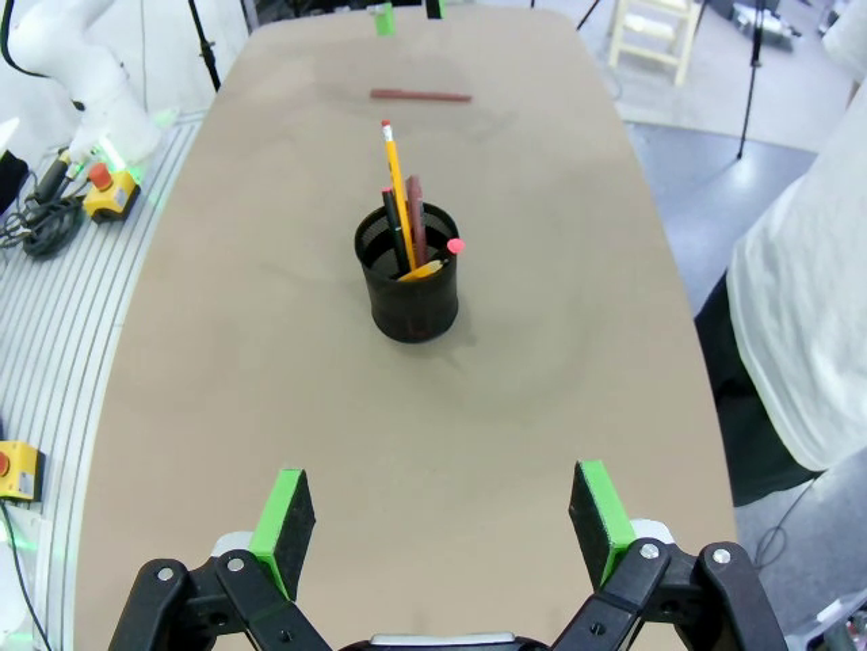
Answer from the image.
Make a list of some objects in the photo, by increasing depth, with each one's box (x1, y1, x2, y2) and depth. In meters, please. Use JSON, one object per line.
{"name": "yellow pencil", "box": [398, 260, 444, 281], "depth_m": 0.362}
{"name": "black pen", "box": [432, 237, 465, 263], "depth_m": 0.362}
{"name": "brown marker", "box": [406, 175, 428, 266], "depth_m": 0.366}
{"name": "black pen", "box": [382, 189, 410, 275], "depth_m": 0.382}
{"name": "black mesh pencil cup", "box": [355, 203, 459, 343], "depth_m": 0.403}
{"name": "black tripod", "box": [188, 0, 221, 91], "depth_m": 0.937}

